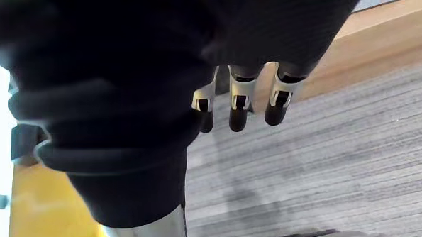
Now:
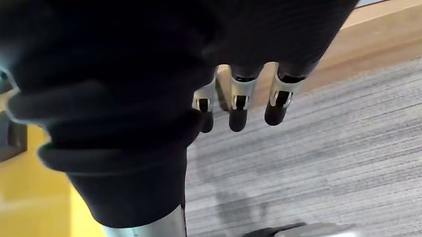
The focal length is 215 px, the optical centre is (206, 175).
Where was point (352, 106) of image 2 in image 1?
[388, 104]
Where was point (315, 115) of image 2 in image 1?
[346, 114]
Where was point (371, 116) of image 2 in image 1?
[409, 115]
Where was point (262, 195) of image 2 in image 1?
[288, 200]
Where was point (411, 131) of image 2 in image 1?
out of view
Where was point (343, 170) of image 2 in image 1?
[378, 174]
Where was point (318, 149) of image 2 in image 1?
[350, 151]
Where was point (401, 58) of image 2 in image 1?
out of view
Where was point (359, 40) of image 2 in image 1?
[398, 34]
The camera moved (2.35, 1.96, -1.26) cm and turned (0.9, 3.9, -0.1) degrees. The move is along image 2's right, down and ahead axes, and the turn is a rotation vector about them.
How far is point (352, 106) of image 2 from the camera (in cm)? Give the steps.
In image 1: (388, 104)
Lens distortion: small
With the camera's turn undone = (388, 104) rotated by (-0.9, -3.9, 0.1) degrees = (364, 112)
Disparity in x = 364 - 352 = 12 px
Pixels from centre = 364 - 206 = 158 px
Depth = (focal length * move right - pixels from centre * move ahead) / disparity = (215 * 2.35 - 158 * (-1.26)) / 12 = (505.25 - (-199.08)) / 12 = 704.33 / 12 = 58.7 cm
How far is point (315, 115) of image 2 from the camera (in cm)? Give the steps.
In image 1: (346, 114)
Lens distortion: small
With the camera's turn undone = (346, 114) rotated by (-0.9, -3.9, 0.1) degrees = (326, 120)
Disparity in x = 326 - 315 = 11 px
Pixels from centre = 326 - 206 = 120 px
Depth = (focal length * move right - pixels from centre * move ahead) / disparity = (215 * 2.35 - 120 * (-1.26)) / 11 = (505.25 - (-151.2)) / 11 = 656.45 / 11 = 59.7 cm
